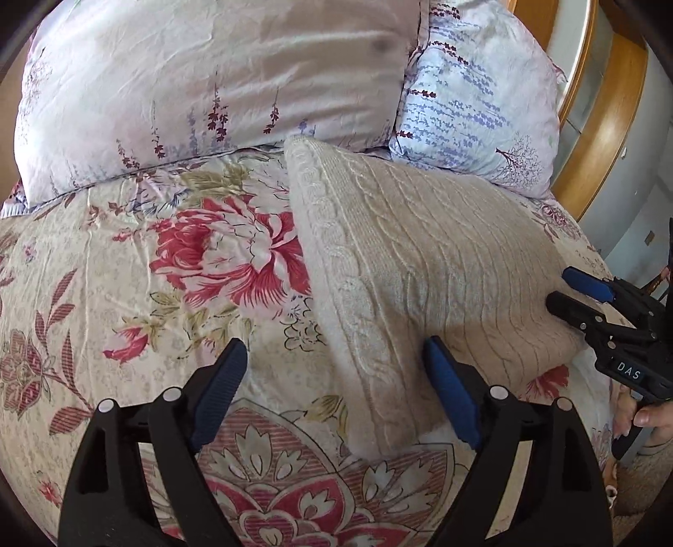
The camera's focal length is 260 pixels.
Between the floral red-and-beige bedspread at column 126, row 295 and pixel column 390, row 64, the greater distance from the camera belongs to pixel column 390, row 64.
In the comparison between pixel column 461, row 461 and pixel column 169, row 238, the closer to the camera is pixel column 461, row 461.
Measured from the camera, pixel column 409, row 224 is 0.129 m away.
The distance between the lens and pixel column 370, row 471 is 0.095 m.
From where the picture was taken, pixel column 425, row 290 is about 0.108 m away.
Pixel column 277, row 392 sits 0.112 m from the camera.
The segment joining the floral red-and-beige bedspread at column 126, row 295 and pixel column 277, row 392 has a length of 0.114 m.
